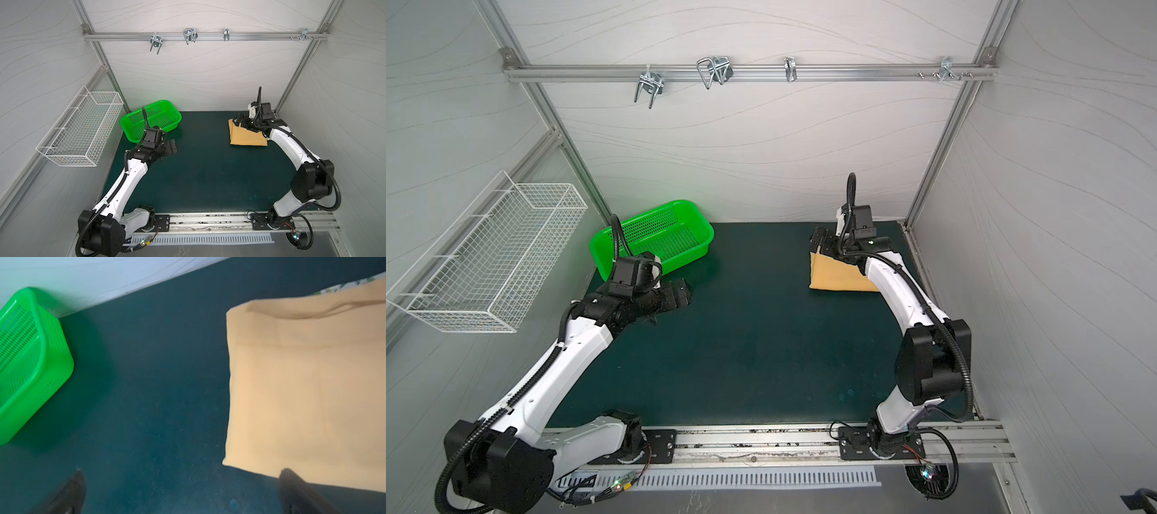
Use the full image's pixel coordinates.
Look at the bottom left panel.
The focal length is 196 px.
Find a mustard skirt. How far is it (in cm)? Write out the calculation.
Position in the image: (331, 394)
Edge pixels: (337, 291), (337, 486)
Size in pixels = 486 - 291 = 195 px
True size ≈ 22.2 cm
Depth = focal length · true size / size in pixels = 196 · 22.2 / 195 = 22.3 cm
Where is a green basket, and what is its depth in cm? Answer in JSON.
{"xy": [57, 358], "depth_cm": 41.1}
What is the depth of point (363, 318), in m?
0.229
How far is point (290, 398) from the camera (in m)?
0.238
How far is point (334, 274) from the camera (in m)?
0.282
